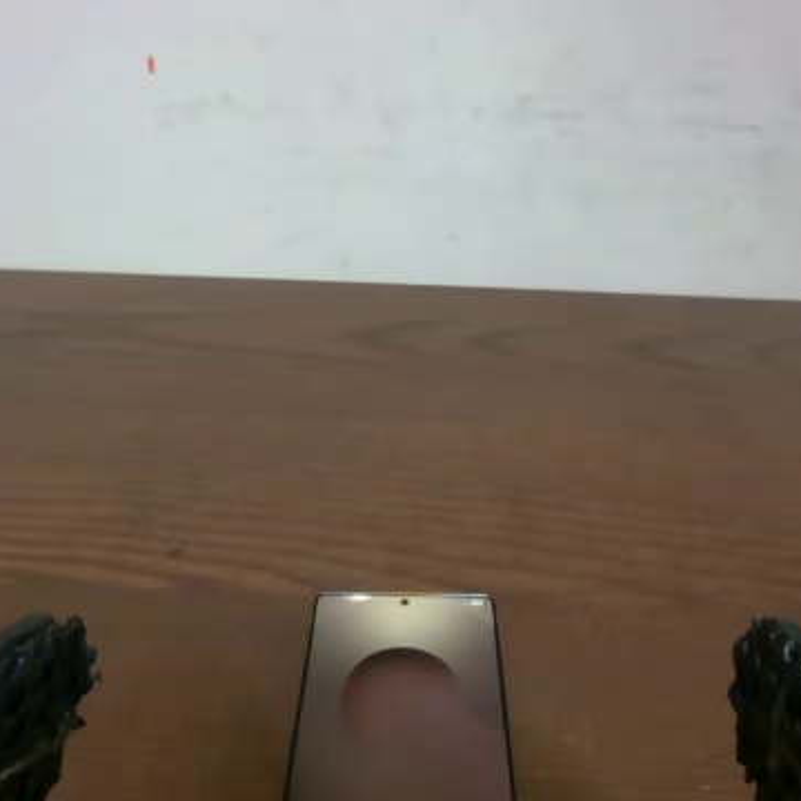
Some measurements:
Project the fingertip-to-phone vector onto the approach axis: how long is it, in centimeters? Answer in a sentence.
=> Along the tool axis, the phone sits beyond the tool tip by 11.5 centimeters.
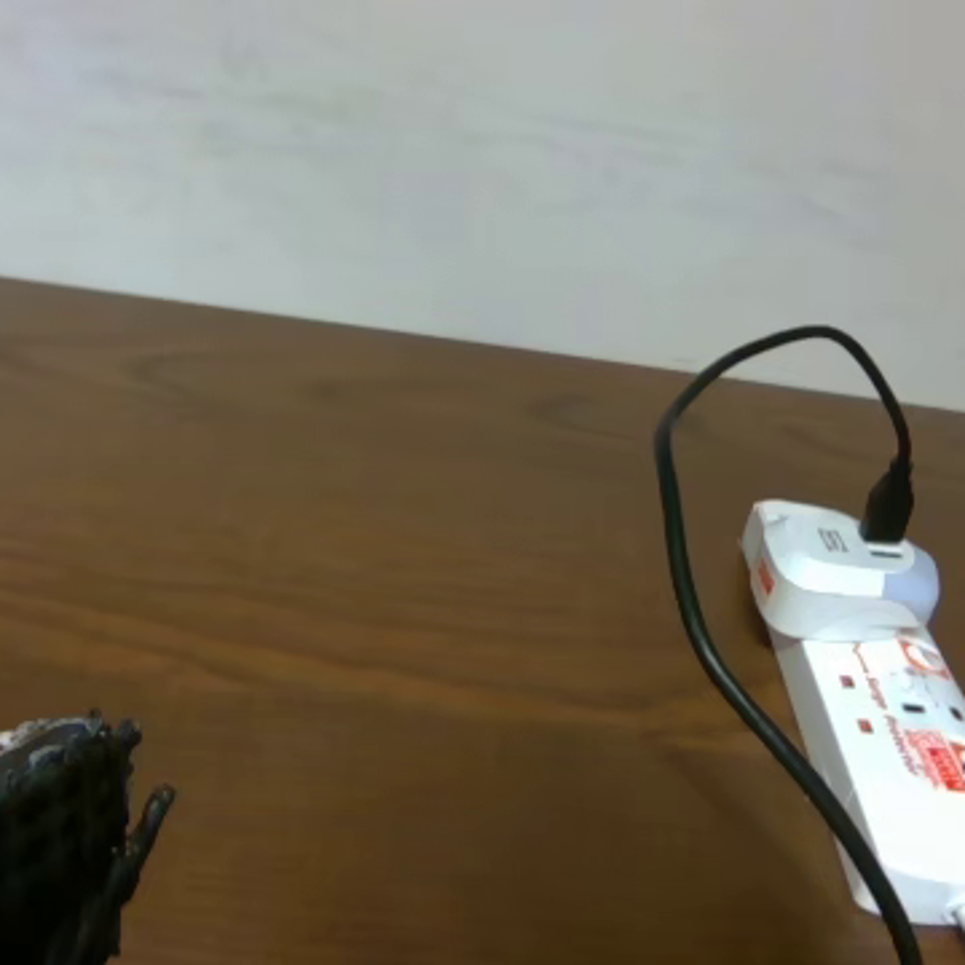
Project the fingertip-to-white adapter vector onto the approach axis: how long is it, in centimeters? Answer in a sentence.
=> Along the tool axis, the white adapter sits beyond the tool tip by 21.6 centimeters.
